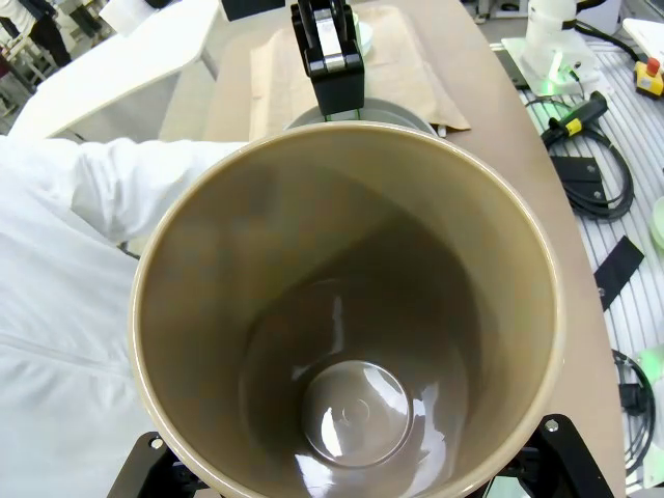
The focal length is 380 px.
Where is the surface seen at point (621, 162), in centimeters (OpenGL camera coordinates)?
(60.2, 19.3, -60.0)

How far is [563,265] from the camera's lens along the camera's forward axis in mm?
426

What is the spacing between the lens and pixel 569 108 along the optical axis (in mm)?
692

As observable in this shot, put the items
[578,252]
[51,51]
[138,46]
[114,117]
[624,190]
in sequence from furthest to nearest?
[51,51] > [114,117] > [138,46] > [624,190] > [578,252]

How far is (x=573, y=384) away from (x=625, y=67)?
2.963 feet

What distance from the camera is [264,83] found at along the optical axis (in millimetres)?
719

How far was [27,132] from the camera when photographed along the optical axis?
1127 mm

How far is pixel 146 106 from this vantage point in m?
2.151

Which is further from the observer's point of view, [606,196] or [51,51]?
[51,51]

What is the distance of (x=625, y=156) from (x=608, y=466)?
626mm

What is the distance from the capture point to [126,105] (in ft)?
6.455

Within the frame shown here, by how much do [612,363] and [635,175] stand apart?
469 millimetres

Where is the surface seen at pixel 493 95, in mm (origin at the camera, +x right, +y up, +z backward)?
(279, 276, -571)

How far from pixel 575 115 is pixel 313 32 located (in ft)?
2.328

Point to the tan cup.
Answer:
(349,310)

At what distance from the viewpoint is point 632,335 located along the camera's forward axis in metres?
0.477

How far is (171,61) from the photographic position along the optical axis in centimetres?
93.7

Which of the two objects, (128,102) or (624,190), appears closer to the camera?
(624,190)
